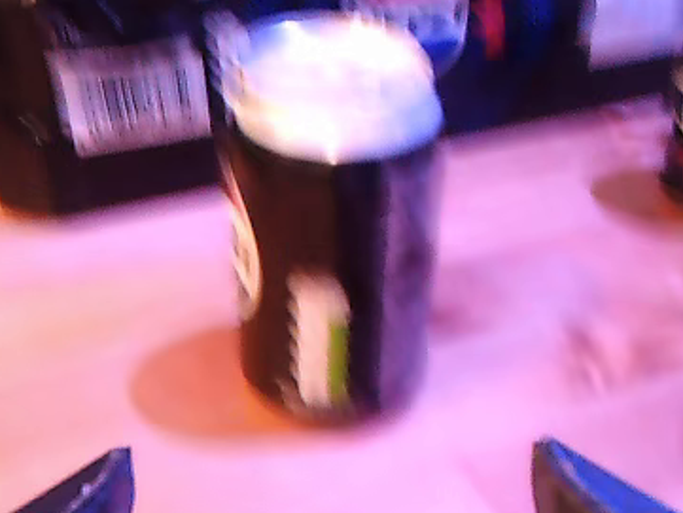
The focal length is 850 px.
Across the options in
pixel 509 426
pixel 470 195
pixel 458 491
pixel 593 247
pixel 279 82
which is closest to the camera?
pixel 279 82

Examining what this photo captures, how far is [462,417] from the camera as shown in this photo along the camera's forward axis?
0.968 feet

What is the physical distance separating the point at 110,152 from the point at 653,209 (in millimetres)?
253

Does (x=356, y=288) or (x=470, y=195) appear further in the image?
(x=470, y=195)

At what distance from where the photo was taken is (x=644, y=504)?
10.7 centimetres

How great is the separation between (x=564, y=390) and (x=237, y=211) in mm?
137

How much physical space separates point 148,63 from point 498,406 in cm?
20.5

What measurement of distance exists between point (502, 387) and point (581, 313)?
58 millimetres

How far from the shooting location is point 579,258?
0.378 meters

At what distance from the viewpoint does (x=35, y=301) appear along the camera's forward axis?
1.140 ft

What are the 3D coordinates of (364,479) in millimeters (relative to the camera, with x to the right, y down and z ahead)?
(7, 71, 271)

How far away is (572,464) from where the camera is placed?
0.390 feet

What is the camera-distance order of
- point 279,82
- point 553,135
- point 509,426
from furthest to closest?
point 553,135 → point 509,426 → point 279,82

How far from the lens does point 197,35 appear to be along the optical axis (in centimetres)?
37.1

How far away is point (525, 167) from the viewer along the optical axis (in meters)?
0.446

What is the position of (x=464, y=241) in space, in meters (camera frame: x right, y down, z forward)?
(0.055, -0.007, 0.387)

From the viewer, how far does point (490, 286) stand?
1.179 ft

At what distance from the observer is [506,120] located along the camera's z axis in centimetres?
45.8

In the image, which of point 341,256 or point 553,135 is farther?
point 553,135

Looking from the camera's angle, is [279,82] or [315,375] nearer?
[279,82]

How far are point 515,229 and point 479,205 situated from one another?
1.00 inches

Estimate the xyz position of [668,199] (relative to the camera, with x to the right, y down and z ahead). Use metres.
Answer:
(0.156, -0.027, 0.419)

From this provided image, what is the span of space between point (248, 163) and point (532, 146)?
26.0 centimetres
